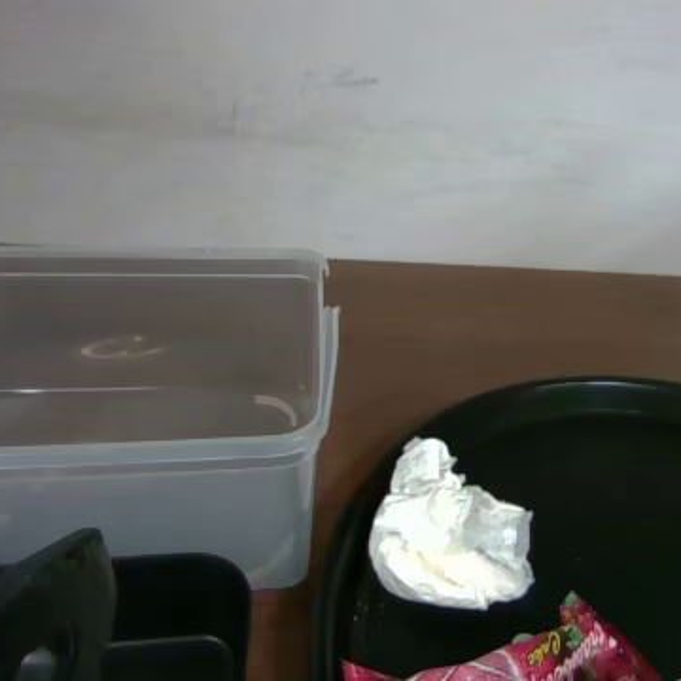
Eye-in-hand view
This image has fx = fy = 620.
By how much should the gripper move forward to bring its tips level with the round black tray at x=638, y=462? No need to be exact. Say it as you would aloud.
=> Twenty-four centimetres.
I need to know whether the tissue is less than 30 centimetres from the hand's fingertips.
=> Yes.
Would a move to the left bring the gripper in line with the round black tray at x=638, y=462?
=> No.
